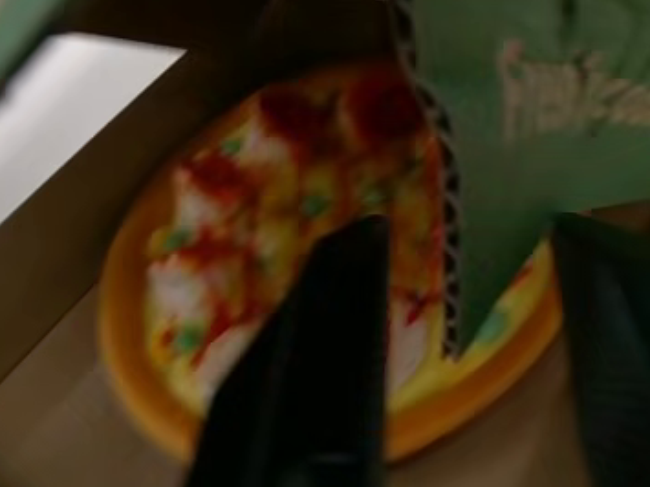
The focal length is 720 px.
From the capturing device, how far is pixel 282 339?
0.07m

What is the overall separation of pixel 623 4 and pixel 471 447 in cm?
14.9

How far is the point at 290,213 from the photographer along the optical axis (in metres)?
0.24

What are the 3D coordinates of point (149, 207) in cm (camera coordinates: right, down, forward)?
(-6.3, -1.3, 26.9)

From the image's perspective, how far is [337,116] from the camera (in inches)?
9.93

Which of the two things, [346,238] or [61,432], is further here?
[61,432]

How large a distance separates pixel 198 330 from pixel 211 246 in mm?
28

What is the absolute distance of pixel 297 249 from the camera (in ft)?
0.78

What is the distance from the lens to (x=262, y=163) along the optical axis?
25.1 centimetres

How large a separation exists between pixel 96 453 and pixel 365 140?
0.14 metres

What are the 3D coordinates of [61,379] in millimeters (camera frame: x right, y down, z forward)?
(-91, 47, 270)

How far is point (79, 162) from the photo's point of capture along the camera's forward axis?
27.4cm

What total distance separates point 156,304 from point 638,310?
0.19 m

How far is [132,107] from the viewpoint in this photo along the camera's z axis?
28.2 cm

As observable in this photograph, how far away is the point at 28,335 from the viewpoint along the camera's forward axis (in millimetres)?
276

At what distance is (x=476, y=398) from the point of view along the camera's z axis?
19.0 centimetres

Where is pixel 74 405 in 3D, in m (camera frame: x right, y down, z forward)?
(-0.085, 0.055, 0.266)

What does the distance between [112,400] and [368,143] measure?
124 mm

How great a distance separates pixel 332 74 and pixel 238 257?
7.9 cm

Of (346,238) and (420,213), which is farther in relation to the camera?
(420,213)
